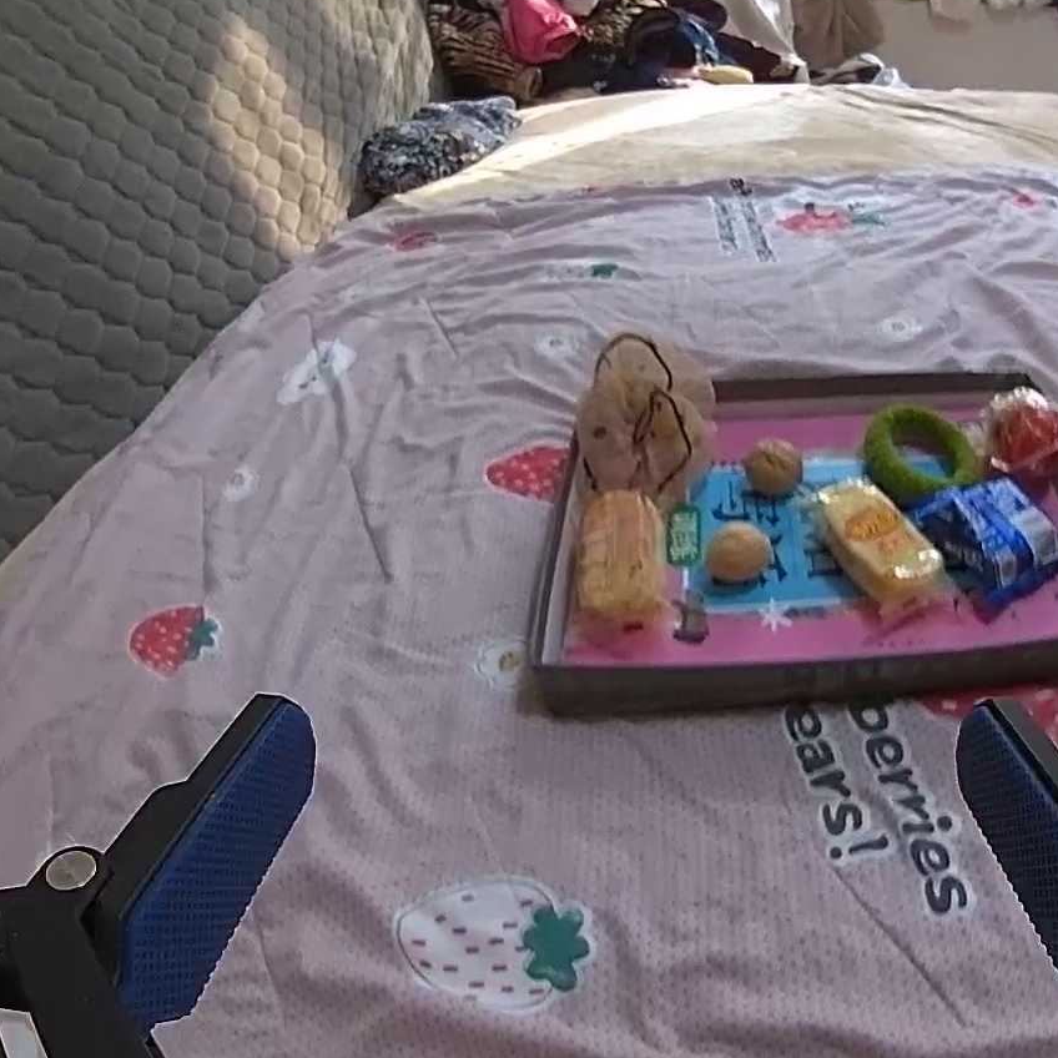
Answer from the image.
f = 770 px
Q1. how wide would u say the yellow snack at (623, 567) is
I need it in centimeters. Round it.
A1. 5 cm

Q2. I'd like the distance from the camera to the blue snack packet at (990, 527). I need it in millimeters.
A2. 370 mm

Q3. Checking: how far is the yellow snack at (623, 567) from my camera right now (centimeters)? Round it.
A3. 38 cm

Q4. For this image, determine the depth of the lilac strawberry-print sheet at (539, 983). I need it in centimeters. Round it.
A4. 24 cm

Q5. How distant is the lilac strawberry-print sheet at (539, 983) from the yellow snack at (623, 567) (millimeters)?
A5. 200 mm

